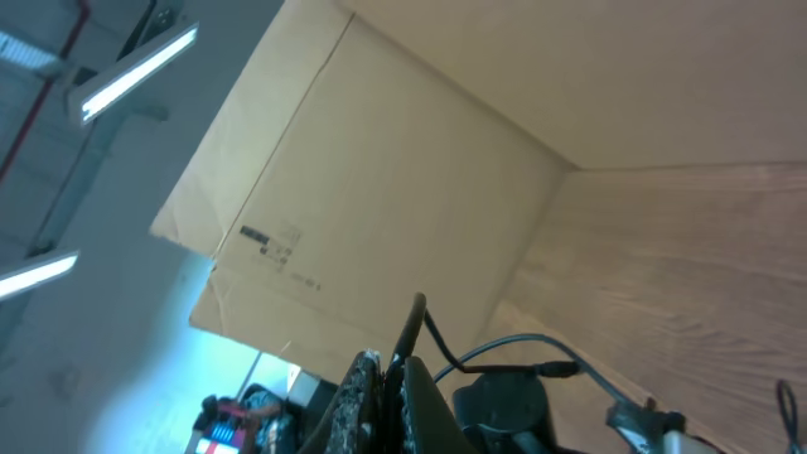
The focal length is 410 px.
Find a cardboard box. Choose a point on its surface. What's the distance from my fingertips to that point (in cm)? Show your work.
Where the fingertips would meet: pixel (398, 375), depth ≈ 9.5 cm
Cardboard box: pixel (377, 164), depth ≈ 96.3 cm
Forward = object depth − fingertip depth = 96.3 − 9.5 = 86.8 cm
Right of the fingertips ≈ -5.2 cm
Down from the fingertips ≈ -17.7 cm
Straight-line distance = √(forward² + right² + down²) = √(86.8² + (-5.2)² + (-17.7)²) = 88.7 cm
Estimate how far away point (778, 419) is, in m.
0.45
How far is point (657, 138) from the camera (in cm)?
68.6
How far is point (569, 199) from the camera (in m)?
0.99
